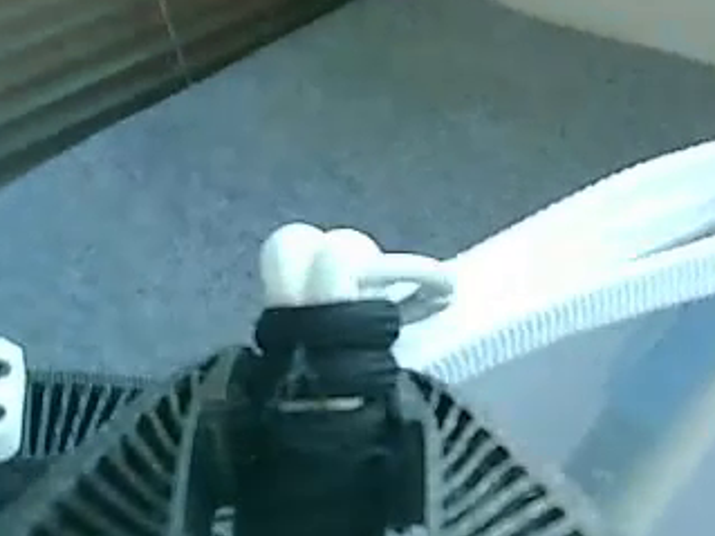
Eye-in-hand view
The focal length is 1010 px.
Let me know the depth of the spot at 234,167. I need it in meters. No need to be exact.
0.75
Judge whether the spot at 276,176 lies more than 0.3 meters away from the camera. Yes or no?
Yes
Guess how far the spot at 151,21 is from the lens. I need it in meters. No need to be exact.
0.87
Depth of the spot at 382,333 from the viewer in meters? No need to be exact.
0.13
